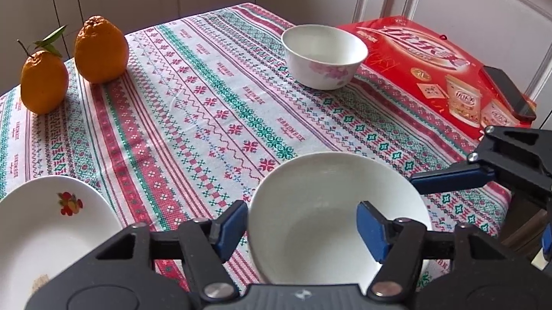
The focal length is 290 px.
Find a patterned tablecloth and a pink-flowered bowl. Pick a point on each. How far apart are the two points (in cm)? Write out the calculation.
Patterned tablecloth: pixel (214, 119), depth ≈ 29.9 cm
Pink-flowered bowl: pixel (325, 54), depth ≈ 39.0 cm
Difference across the image ≈ 16.1 cm
Depth difference = 39.0 - 29.9 = 9.1 cm
Distance = √(difference across the image² + depth difference²) = √(16.1² + 9.1²) = 18.5 cm
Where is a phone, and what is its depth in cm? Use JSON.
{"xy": [509, 93], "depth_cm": 46.4}
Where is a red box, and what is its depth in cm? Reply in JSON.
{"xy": [421, 54], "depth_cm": 51.0}
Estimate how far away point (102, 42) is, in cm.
27.8
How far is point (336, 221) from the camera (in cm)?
17.8
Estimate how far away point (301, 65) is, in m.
0.321
